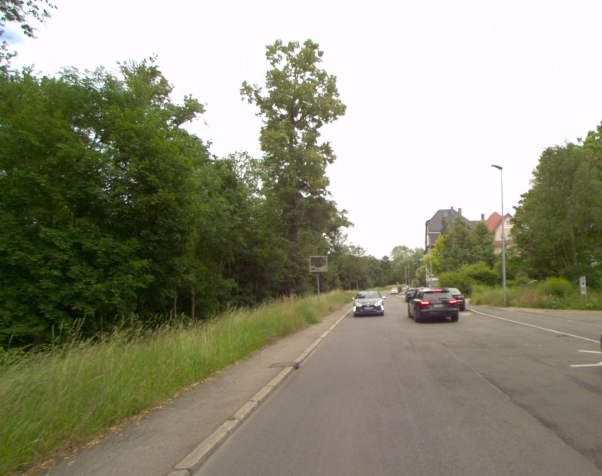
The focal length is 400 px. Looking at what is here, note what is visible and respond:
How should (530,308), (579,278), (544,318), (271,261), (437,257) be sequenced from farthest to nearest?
1. (437,257)
2. (271,261)
3. (579,278)
4. (530,308)
5. (544,318)

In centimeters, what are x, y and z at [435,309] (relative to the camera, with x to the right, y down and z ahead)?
(557, 289, 1541)

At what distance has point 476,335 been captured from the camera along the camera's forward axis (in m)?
11.1

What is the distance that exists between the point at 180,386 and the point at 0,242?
471 inches

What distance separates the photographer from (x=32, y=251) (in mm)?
16009

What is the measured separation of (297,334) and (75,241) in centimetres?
880

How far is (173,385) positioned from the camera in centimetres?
644

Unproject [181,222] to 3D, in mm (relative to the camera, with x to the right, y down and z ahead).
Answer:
(-4858, -538, 18257)

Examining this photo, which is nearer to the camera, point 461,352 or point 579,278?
point 461,352

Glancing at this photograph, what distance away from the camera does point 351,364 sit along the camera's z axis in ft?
27.7

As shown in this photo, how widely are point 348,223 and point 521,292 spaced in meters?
44.9

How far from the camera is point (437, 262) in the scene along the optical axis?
54.5 m

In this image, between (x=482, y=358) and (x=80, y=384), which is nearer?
(x=80, y=384)

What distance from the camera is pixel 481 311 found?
64.7 feet

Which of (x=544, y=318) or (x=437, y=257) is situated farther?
(x=437, y=257)

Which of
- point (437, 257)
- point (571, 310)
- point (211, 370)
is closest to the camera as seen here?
point (211, 370)

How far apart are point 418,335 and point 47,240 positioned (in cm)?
1362

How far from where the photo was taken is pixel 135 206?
17.0 meters

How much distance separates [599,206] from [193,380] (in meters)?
24.4

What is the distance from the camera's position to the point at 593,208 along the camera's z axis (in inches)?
754

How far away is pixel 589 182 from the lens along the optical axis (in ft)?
63.2

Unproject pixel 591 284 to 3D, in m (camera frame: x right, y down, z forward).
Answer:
(16.79, 2.56, 20.29)

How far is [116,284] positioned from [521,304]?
62.0 feet
